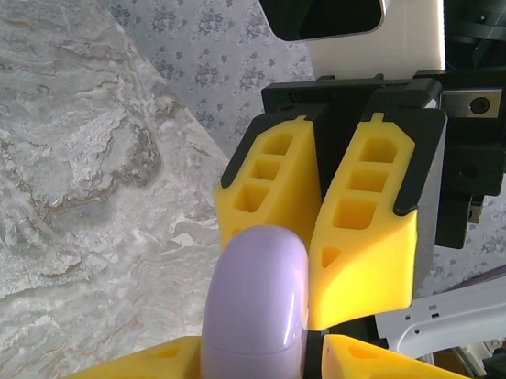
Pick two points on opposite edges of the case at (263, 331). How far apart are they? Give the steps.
Real size ≈ 2.2 cm
Endpoints: (202, 329), (306, 334)
Apparent size = √((306 − 202)² + (334 − 329)²) = 104 px
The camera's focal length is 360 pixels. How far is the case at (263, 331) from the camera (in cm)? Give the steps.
Distance from the camera = focal length × real size ÷ apparent size = 360 × 2.2 ÷ 104 = 7.6 cm
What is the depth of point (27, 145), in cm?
35.3
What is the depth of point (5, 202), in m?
0.311
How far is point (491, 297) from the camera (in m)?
0.361
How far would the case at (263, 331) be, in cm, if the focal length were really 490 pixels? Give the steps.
Distance from the camera = focal length × real size ÷ apparent size = 490 × 2.2 ÷ 104 = 10.4 cm
